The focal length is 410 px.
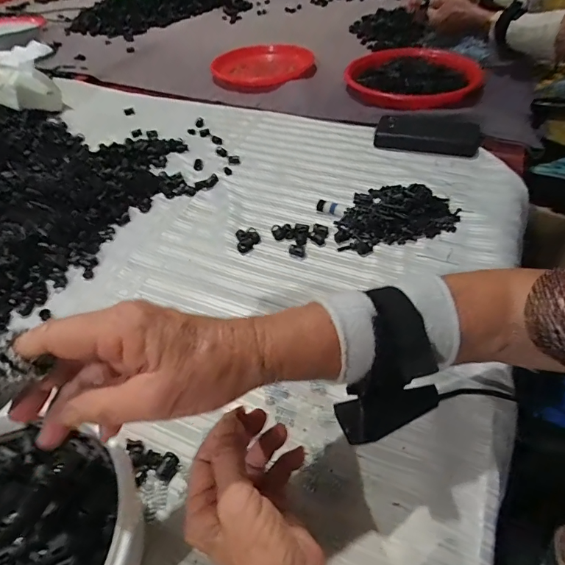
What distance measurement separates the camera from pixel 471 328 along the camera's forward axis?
0.886 feet

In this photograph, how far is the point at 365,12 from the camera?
31.26 inches

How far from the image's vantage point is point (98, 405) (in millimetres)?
204

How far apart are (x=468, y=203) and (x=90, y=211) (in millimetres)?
478

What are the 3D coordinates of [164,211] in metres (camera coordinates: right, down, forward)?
(-0.161, -0.097, 0.557)

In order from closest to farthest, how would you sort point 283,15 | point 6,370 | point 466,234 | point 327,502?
1. point 6,370
2. point 327,502
3. point 466,234
4. point 283,15

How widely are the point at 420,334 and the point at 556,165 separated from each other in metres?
0.645

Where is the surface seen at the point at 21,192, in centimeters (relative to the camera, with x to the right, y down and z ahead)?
(-36.2, -12.5, 56.7)

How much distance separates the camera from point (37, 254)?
19.13 inches

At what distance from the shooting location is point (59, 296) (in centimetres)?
46.3

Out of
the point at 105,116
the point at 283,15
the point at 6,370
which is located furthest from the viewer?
the point at 283,15

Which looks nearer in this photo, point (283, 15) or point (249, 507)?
point (249, 507)

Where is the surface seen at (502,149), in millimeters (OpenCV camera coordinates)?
(298, -180, 555)

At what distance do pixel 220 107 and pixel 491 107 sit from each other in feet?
1.491

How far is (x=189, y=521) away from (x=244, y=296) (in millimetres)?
239

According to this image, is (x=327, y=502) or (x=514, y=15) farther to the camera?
(x=514, y=15)

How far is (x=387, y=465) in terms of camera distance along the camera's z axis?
320 mm

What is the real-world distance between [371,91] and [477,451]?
538mm

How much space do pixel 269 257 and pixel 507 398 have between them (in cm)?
28.0

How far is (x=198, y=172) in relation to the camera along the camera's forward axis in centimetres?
61.0

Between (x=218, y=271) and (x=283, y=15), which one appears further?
(x=283, y=15)

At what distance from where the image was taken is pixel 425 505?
298mm

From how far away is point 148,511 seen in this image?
308 mm
